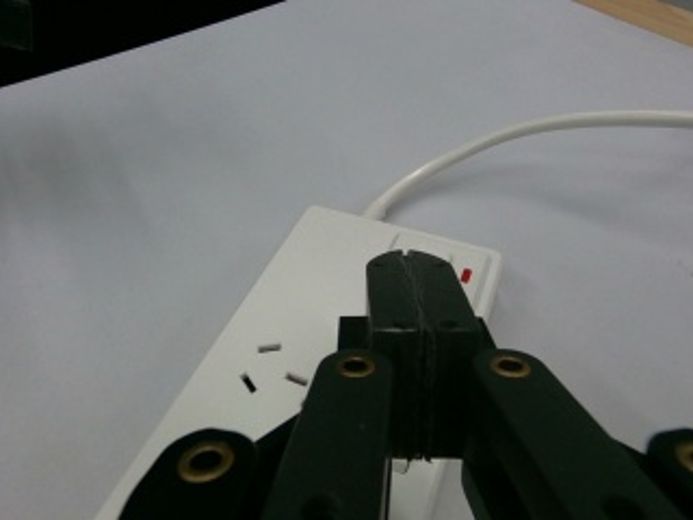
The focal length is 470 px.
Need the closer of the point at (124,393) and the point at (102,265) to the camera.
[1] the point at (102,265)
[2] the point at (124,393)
2
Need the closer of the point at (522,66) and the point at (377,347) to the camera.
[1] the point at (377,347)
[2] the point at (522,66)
1
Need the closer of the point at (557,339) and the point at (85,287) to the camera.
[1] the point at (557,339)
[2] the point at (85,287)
1
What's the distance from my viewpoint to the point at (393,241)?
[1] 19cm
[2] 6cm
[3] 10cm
1
